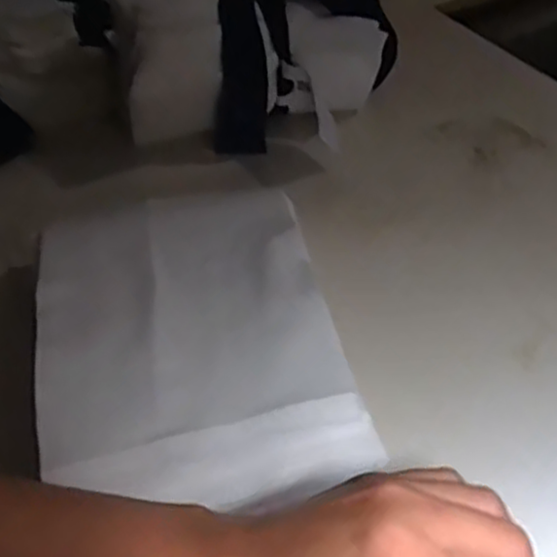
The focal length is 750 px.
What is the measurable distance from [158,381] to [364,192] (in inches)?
9.30

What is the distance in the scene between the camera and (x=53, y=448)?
35.0cm

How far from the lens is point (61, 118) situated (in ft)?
1.961

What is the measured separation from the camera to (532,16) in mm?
955

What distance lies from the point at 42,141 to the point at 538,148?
391 mm

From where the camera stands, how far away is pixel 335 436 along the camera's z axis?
1.209ft

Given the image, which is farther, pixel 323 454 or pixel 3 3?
pixel 3 3

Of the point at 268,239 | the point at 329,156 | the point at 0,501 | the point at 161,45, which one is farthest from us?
the point at 329,156

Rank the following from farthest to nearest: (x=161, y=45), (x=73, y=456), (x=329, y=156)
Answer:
(x=329, y=156), (x=161, y=45), (x=73, y=456)

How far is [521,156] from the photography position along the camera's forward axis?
567 mm

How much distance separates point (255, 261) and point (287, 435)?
11.1 cm

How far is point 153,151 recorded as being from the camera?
0.570 metres

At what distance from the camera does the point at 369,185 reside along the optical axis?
0.549 m

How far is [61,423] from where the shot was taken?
14.21 inches

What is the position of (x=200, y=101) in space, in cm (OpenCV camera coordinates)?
(-5.8, -13.2, 55.1)

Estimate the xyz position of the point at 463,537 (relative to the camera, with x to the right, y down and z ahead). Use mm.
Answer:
(66, 93, 271)

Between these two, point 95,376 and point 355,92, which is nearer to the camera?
point 95,376

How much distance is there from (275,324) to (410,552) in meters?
0.163

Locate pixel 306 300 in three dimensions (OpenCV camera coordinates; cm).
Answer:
(1.5, 1.2, 40.8)

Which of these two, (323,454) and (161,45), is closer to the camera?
(323,454)

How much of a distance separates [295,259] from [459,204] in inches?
6.59

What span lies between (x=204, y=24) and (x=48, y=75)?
14.7 cm

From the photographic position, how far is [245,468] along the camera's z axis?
36.3 cm
